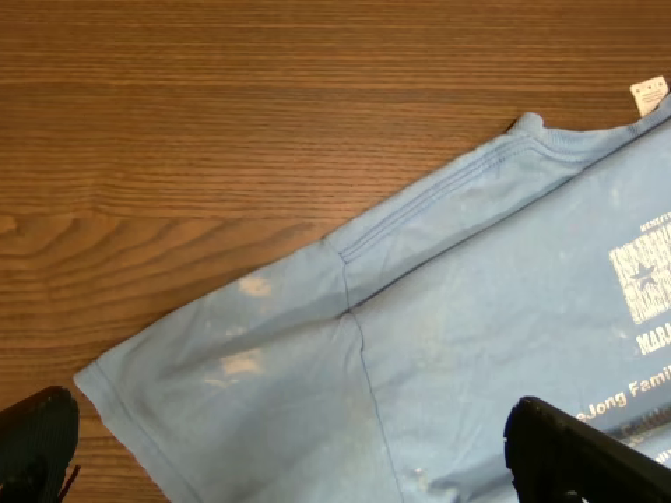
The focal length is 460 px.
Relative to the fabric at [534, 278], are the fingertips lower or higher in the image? Lower.
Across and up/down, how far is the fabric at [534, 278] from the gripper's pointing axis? Right: 154 millimeters, down: 71 millimeters.
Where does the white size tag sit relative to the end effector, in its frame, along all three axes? Right: 246 millimeters, up: 37 millimeters, forward: 259 millimeters.
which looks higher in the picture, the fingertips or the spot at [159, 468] The fingertips.
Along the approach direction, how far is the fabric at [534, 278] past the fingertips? 183 millimeters.
